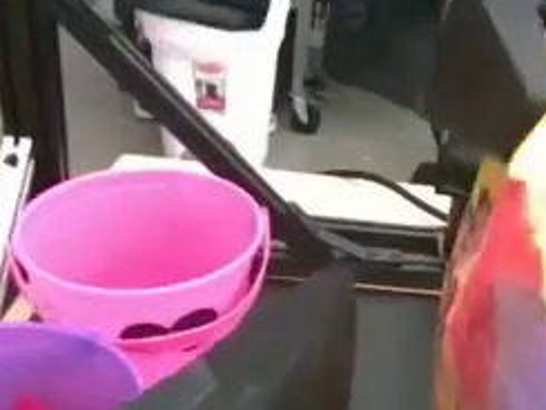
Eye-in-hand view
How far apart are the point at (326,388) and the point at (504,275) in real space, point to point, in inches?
1.1 in
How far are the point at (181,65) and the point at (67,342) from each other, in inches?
73.6 in
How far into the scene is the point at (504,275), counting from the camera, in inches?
3.3 in
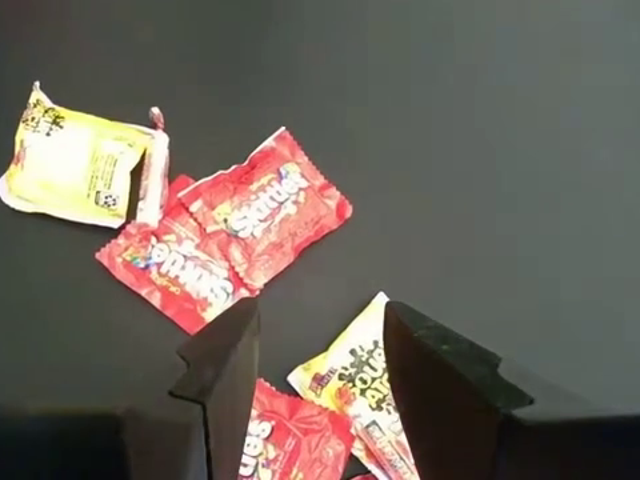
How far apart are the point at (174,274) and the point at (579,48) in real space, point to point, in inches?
14.1 in
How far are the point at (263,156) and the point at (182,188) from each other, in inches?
2.1 in
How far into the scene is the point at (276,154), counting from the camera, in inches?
10.6 in
